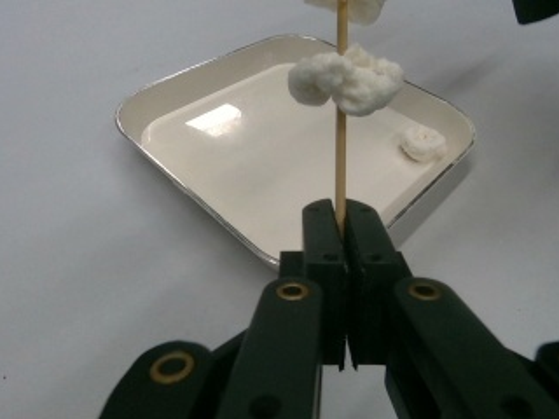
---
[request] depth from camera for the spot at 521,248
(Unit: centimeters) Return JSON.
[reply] {"result_cm": 17.1}
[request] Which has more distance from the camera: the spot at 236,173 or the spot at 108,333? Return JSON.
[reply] {"result": "spot at 236,173"}
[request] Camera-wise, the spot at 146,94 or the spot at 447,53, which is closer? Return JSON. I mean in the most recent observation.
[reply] {"result": "spot at 146,94"}
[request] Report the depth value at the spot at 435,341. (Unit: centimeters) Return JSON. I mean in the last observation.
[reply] {"result_cm": 5.6}
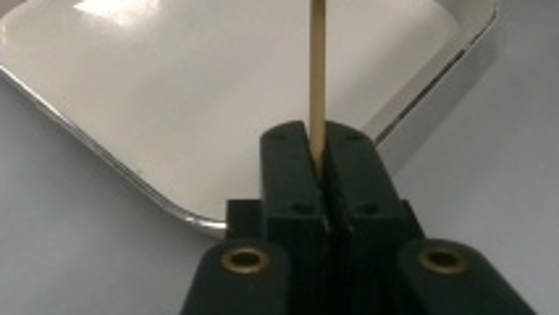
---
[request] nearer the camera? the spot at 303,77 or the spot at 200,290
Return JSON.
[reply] {"result": "spot at 200,290"}
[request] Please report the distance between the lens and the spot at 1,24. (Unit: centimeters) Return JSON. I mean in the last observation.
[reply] {"result_cm": 19.9}
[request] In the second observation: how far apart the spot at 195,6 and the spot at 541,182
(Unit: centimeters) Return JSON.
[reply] {"result_cm": 13.5}
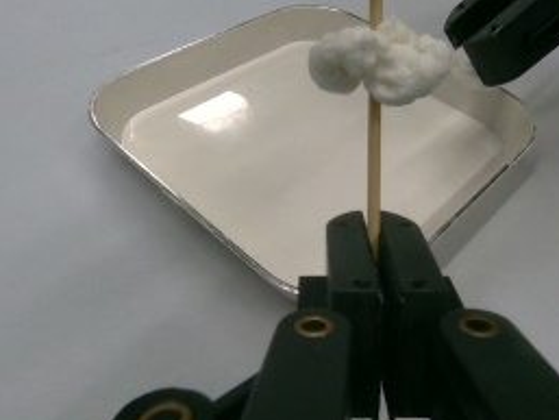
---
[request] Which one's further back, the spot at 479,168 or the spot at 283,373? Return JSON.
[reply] {"result": "spot at 479,168"}
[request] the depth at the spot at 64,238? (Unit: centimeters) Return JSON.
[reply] {"result_cm": 17.5}
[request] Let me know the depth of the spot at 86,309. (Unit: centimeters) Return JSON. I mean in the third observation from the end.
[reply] {"result_cm": 14.4}
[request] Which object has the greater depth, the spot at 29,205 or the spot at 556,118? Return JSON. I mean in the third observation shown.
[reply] {"result": "spot at 556,118"}
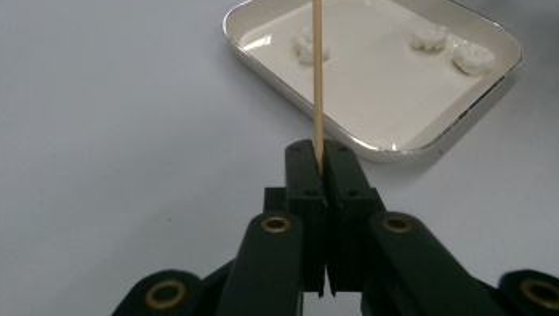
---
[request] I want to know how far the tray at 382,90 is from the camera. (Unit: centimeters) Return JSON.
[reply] {"result_cm": 21.0}
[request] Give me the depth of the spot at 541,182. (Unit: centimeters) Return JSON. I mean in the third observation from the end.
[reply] {"result_cm": 17.7}
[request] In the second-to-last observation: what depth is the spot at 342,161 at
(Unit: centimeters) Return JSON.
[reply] {"result_cm": 20.3}
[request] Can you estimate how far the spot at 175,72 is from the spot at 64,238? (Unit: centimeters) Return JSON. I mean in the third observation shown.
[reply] {"result_cm": 9.6}
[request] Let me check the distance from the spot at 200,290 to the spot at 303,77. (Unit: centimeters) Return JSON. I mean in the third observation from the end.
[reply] {"result_cm": 13.6}
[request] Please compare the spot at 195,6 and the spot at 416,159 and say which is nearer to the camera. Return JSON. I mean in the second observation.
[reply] {"result": "spot at 416,159"}
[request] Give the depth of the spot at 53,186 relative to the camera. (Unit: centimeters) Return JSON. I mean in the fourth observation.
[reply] {"result_cm": 16.5}
